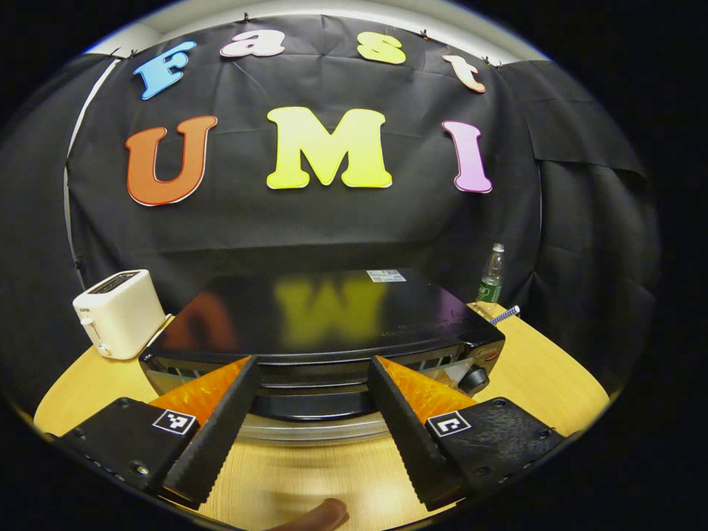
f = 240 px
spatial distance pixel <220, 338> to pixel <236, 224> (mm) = 429
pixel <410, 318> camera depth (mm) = 204
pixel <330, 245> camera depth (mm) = 572
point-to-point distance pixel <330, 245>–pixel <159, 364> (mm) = 484
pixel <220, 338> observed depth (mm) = 155
